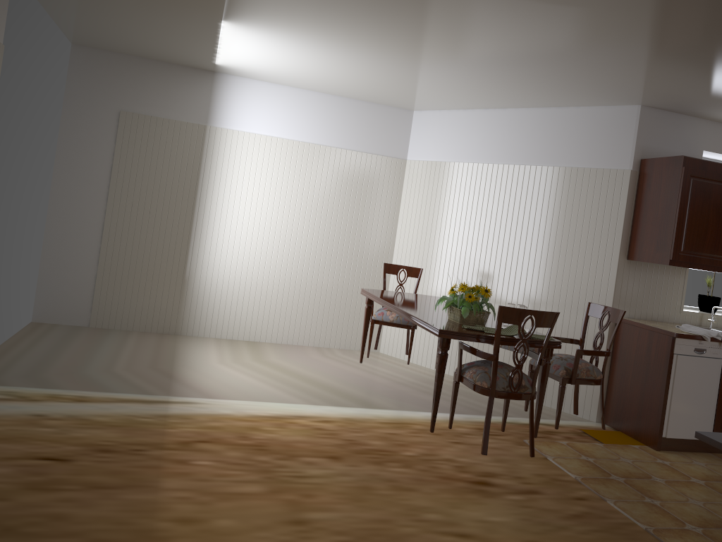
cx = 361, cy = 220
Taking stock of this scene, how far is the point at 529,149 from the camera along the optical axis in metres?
5.38

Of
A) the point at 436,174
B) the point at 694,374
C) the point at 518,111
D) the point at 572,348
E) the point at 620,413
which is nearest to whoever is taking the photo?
the point at 694,374

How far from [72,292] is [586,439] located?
14.3ft

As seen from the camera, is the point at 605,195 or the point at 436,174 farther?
the point at 436,174

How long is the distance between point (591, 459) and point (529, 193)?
7.40 feet

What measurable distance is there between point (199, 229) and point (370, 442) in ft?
9.56

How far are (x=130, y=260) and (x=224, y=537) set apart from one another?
3.71m

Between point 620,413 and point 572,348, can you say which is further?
point 572,348

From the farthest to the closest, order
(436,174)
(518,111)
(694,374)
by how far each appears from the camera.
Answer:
(436,174) > (518,111) > (694,374)

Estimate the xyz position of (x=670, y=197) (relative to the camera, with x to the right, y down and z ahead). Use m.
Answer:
(2.21, -0.16, 4.44)

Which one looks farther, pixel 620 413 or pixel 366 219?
pixel 366 219

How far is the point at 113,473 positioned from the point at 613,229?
382 centimetres

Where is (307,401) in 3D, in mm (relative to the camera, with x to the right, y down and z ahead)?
(-362, 1229, 4241)

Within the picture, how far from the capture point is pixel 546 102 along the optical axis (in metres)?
5.14

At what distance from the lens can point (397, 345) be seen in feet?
20.1

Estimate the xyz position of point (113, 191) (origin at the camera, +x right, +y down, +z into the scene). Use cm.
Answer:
(-221, -26, 556)

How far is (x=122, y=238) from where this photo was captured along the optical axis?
5.59 m

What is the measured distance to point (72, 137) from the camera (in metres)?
5.47

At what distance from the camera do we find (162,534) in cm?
232

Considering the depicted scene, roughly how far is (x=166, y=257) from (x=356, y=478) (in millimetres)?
3289

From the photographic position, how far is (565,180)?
16.8ft

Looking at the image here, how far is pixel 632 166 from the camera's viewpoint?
4.78 meters

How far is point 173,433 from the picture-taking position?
333 cm
